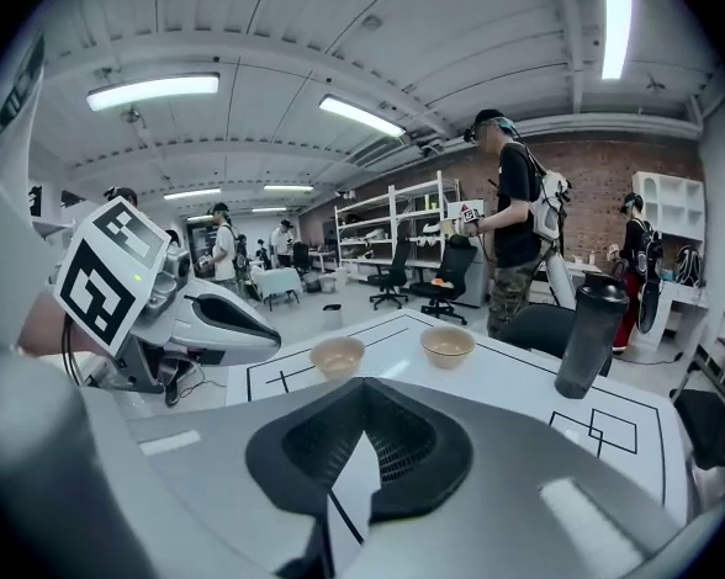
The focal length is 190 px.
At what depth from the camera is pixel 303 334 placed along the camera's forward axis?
2295 millimetres

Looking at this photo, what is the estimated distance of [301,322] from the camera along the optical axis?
2.631 metres

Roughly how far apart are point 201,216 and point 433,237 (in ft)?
20.878

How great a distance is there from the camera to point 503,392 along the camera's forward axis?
0.262 meters

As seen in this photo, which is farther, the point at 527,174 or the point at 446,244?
the point at 446,244

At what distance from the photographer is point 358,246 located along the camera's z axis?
172.92 inches

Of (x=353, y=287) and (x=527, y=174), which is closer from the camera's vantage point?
(x=527, y=174)

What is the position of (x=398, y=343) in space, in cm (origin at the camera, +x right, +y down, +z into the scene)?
(9.5, 14.1, 47.8)

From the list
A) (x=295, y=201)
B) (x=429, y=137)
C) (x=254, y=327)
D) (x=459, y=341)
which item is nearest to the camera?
(x=254, y=327)

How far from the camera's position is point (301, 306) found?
324.5cm

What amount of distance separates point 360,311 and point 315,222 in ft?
13.712

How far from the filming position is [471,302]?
96.49 inches

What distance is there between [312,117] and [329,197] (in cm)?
315.6

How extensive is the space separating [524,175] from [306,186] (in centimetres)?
463.1

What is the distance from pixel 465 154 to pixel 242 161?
4.025 m

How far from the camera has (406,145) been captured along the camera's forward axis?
253.5 centimetres

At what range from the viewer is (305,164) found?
349.2 centimetres

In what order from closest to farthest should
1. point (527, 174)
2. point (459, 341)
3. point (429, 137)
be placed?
point (459, 341) → point (527, 174) → point (429, 137)

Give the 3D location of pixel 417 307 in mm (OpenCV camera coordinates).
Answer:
(829, 274, 2763)

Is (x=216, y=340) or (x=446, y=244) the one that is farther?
(x=446, y=244)

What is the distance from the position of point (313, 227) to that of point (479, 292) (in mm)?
5284

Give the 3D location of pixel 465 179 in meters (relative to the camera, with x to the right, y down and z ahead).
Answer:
(1.679, -1.793, 2.540)

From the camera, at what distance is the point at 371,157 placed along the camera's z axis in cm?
303.5
